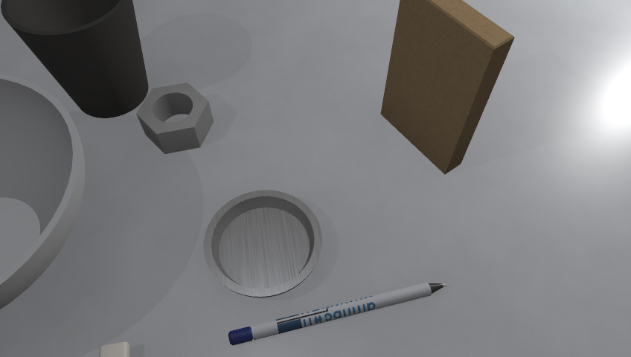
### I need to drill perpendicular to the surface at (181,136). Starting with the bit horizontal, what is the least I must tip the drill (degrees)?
About 0 degrees

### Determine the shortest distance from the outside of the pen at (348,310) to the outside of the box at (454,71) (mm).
About 72 mm

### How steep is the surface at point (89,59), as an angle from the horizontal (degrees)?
About 82 degrees

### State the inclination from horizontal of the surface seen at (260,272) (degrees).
About 0 degrees

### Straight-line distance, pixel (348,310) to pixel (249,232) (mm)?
About 71 mm

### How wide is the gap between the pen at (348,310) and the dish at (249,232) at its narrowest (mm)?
About 11 mm

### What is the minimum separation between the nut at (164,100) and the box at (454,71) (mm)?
About 111 mm

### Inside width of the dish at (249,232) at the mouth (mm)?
About 55 mm

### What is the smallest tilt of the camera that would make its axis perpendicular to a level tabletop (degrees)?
About 34 degrees

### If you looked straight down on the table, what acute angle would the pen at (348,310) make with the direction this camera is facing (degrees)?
About 75 degrees

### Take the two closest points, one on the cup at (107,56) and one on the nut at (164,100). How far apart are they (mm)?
About 13 mm

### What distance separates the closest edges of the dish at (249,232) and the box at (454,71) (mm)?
About 84 mm

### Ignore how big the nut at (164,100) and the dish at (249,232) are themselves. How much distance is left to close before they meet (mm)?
About 52 mm

